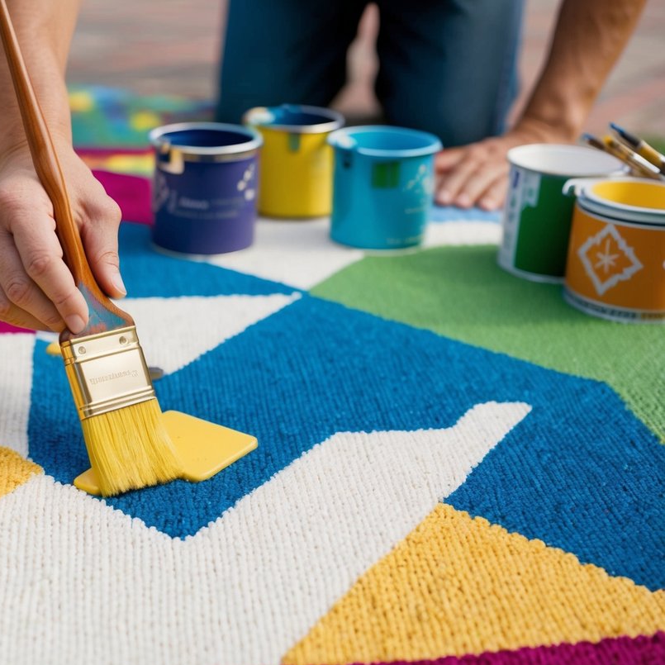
(1) Distance of the yellow paint can near (x=294, y=159) from camera < 40 inches? Answer yes or no.
Solution: no
(2) How far from the camera would you say the purple paint can near (x=205, y=187) is?
Solution: Approximately 44.6 inches.
(3) What's the camera depth reading for the point at (x=216, y=455)?
Solution: Maybe 34.5 inches.
